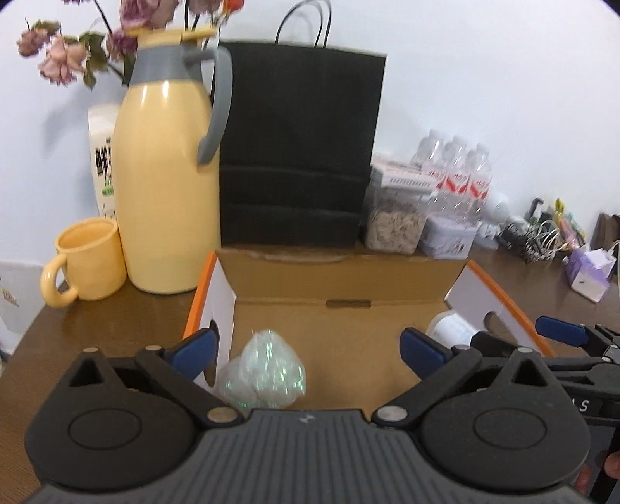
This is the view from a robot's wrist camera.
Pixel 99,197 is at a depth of 13 in.
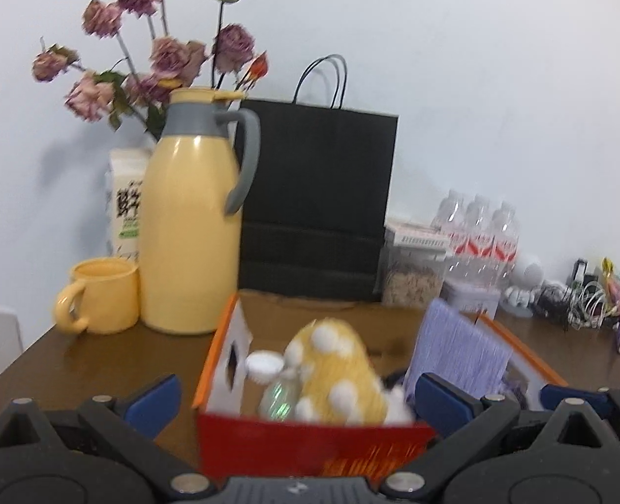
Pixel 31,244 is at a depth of 26 in.
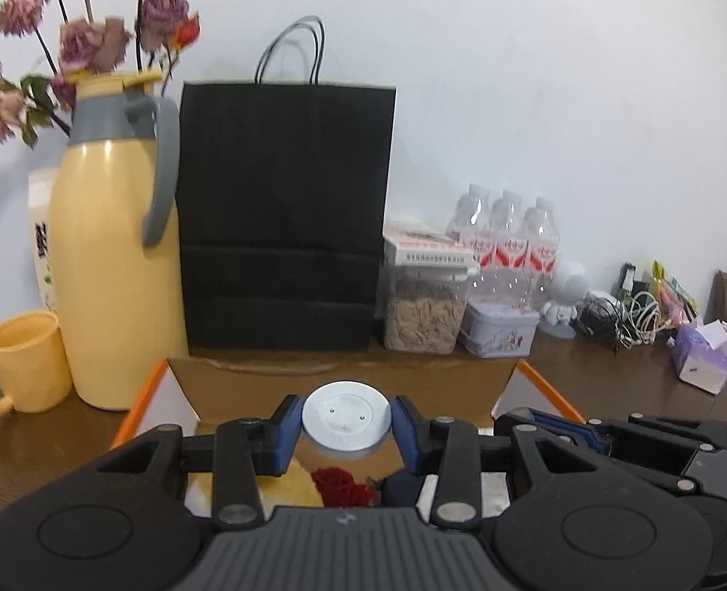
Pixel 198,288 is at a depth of 17 in.
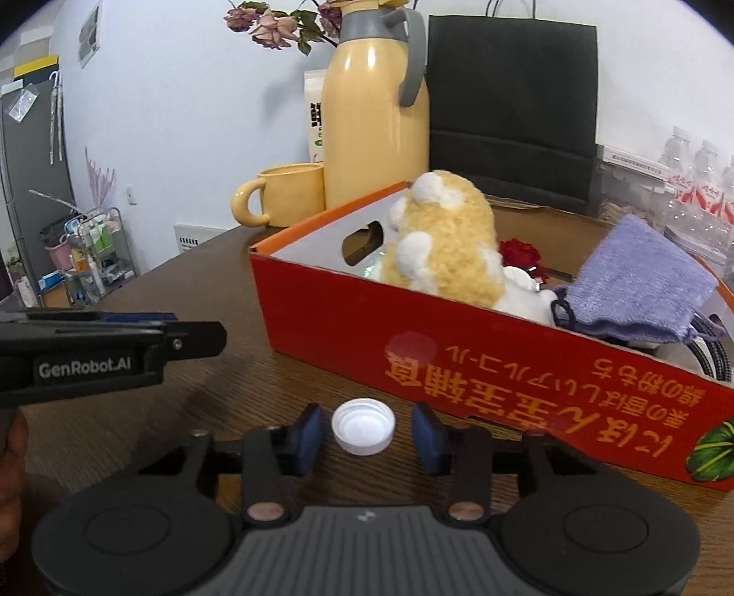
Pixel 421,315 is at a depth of 6 in.
